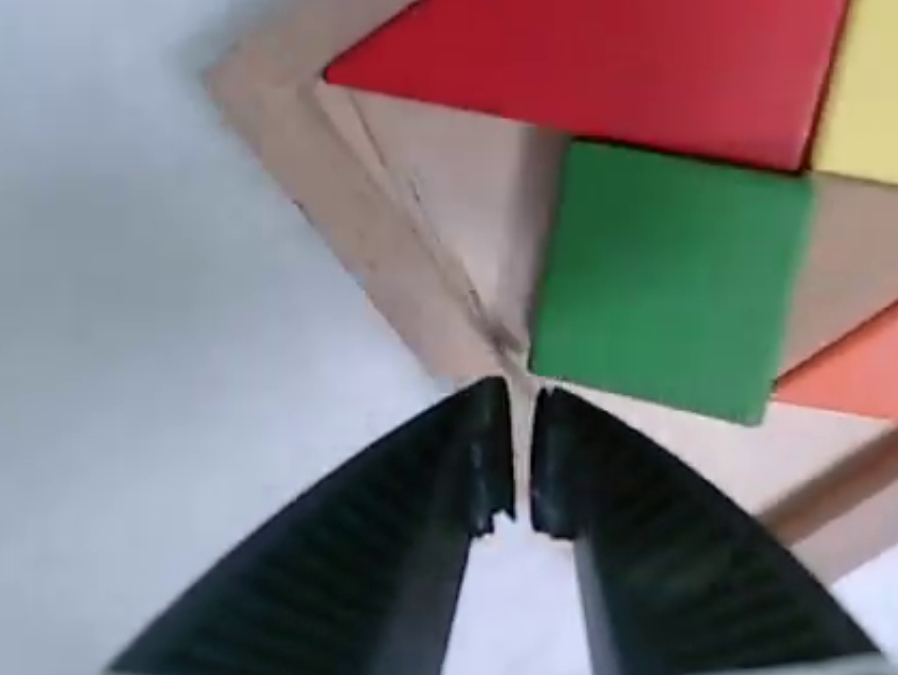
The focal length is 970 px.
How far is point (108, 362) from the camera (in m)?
0.156
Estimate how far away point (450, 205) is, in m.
0.152
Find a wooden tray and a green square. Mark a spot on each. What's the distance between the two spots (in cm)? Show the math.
Wooden tray: pixel (364, 220), depth ≈ 15.0 cm
Green square: pixel (671, 271), depth ≈ 14.5 cm
Difference across the image ≈ 4.7 cm
Depth difference = 15.0 − 14.5 = 0.5 cm
Distance = √(difference across the image² + depth difference²) = √(4.7² + 0.5²) = 4.7 cm
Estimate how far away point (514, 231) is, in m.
0.152
